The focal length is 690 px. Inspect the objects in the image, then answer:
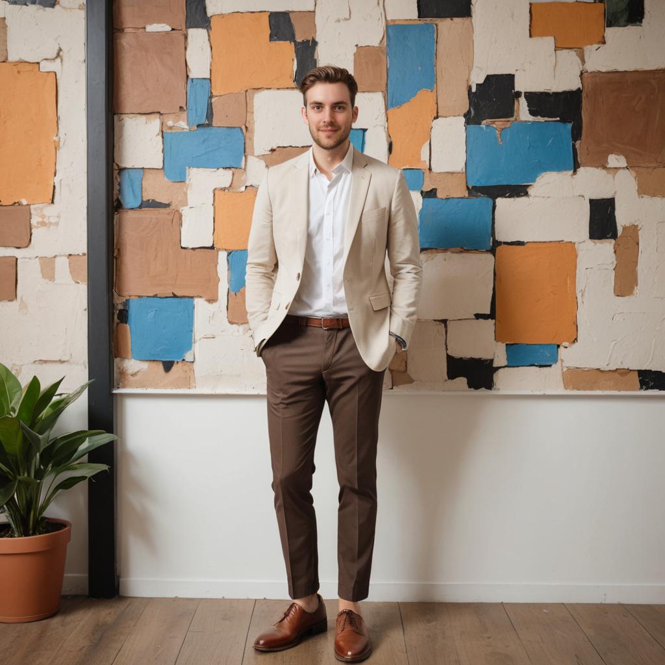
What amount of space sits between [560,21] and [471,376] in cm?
131

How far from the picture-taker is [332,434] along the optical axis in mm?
2570

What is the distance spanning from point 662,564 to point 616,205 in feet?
4.35

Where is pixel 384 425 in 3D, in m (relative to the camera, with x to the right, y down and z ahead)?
(0.19, 0.34, 2.56)

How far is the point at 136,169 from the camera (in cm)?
254

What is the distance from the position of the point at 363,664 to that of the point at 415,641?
0.22 metres

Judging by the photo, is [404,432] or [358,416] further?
[404,432]

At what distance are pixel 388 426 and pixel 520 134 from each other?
45.8 inches

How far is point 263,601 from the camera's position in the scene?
2553mm

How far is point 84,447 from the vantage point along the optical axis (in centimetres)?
243

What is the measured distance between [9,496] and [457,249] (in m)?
1.75

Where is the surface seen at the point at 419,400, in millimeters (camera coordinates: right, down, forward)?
(319, 250, 2543)

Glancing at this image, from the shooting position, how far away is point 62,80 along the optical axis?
99.3 inches

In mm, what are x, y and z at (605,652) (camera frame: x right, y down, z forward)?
(852, 999, 2152)

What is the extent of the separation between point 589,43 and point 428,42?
1.89ft

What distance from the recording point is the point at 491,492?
2559mm

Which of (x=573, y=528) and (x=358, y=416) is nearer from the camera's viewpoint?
(x=358, y=416)

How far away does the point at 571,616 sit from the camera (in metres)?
2.43

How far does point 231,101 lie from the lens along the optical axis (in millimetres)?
2504

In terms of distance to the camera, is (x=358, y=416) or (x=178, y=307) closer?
(x=358, y=416)

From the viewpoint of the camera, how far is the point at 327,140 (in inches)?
83.1
